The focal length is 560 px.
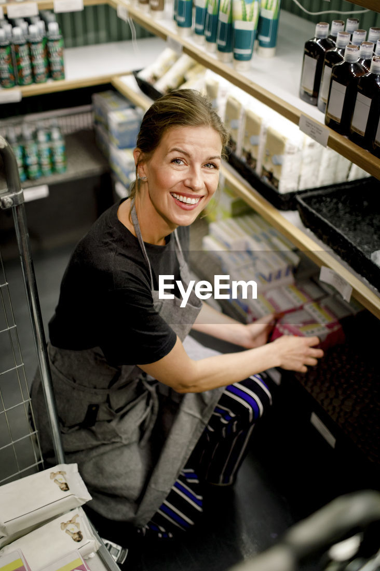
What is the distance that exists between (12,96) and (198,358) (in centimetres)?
197

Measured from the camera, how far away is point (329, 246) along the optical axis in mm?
2001

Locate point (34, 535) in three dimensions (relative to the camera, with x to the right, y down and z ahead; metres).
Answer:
(-0.41, 0.66, 1.50)

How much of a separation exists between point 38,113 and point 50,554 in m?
3.07

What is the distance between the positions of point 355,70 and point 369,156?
0.85ft

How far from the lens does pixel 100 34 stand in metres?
3.89

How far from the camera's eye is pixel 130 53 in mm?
3780

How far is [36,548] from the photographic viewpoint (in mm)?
1467

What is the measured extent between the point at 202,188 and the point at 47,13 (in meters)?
2.23

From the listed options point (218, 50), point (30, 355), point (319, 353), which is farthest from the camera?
point (30, 355)

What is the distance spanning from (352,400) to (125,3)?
2.43 metres

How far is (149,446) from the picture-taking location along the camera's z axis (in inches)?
76.0

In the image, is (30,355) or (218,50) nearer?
(218,50)

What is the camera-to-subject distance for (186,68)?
3022 mm

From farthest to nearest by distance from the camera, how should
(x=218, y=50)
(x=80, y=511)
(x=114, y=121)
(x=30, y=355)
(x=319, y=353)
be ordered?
(x=114, y=121), (x=30, y=355), (x=218, y=50), (x=319, y=353), (x=80, y=511)

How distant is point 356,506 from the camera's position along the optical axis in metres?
2.13

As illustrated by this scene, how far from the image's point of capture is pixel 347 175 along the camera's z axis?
7.71 feet

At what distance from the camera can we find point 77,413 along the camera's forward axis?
183 cm

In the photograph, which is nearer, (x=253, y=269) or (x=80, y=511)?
(x=80, y=511)

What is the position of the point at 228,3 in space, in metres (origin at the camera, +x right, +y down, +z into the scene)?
(0.15, -1.13, 2.25)

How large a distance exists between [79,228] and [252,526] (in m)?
2.29

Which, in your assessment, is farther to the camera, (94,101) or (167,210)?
(94,101)

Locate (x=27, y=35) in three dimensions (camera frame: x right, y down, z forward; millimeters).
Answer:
(-883, -1359, 3084)
